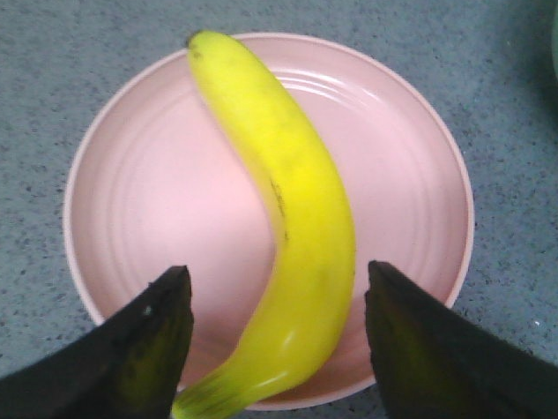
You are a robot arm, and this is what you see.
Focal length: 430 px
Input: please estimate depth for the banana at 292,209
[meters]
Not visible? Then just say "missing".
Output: 0.193 meters.
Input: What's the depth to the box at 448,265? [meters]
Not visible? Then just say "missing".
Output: missing
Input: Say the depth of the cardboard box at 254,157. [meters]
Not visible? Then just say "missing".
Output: missing
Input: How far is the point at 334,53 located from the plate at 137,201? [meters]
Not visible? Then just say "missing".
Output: 0.146 meters.
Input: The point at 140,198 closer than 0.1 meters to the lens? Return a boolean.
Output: False
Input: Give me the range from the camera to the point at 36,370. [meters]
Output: 0.065 meters.
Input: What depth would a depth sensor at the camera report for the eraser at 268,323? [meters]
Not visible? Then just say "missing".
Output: missing
